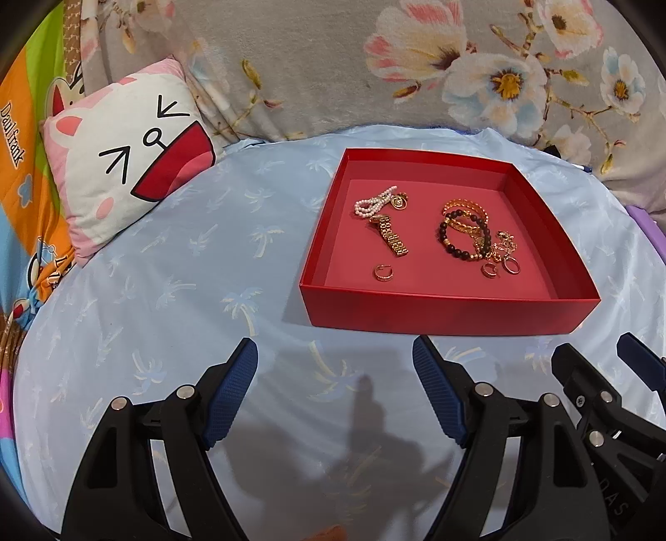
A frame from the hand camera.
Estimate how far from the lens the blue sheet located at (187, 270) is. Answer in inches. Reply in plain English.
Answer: 9.8 in.
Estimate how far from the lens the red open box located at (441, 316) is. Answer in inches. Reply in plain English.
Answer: 6.2 in.
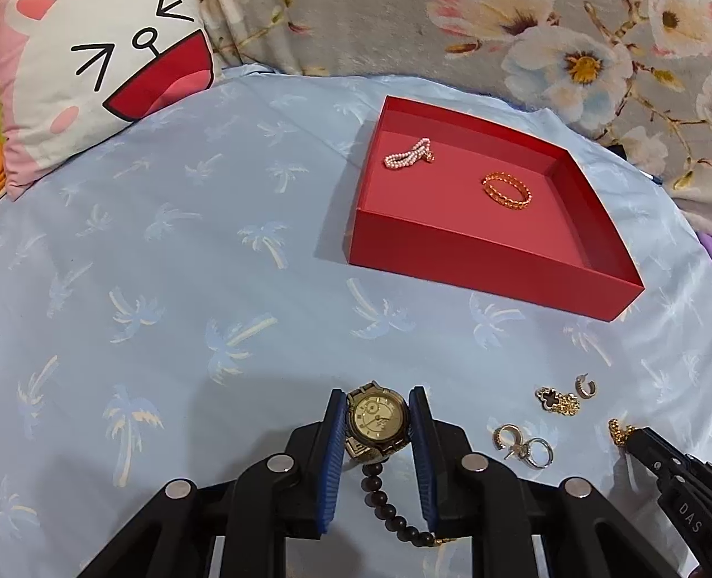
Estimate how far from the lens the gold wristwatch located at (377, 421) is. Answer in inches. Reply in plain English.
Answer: 4.2 in.
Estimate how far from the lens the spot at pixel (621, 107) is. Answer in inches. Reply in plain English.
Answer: 15.8 in.
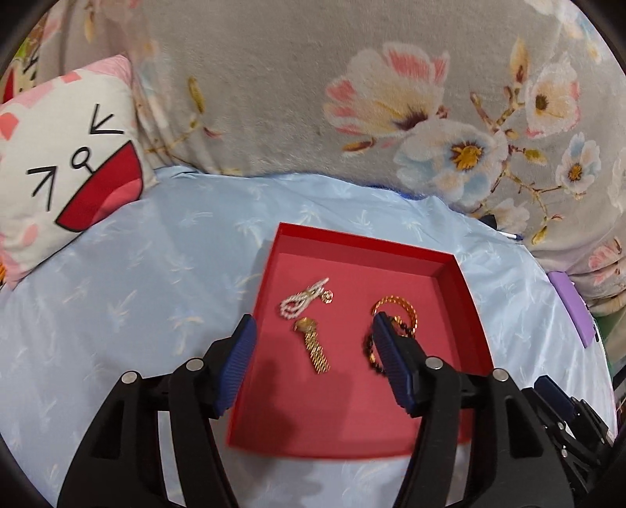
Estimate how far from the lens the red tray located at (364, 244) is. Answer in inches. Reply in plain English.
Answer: 11.6 in.
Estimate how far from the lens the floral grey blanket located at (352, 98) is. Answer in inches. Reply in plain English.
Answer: 12.0 in.
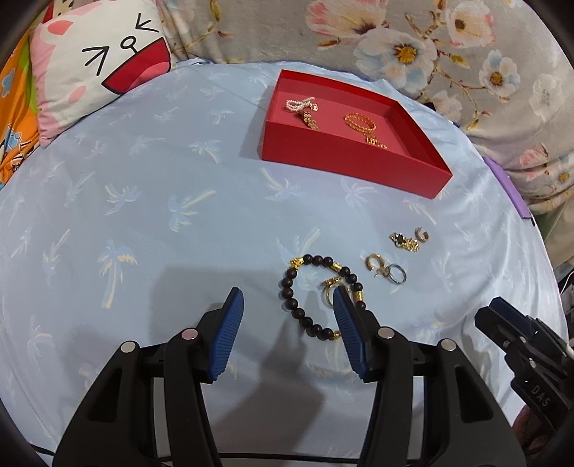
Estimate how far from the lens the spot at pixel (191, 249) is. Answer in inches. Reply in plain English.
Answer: 6.1 in.
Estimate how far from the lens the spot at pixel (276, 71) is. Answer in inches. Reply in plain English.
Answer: 15.5 in.
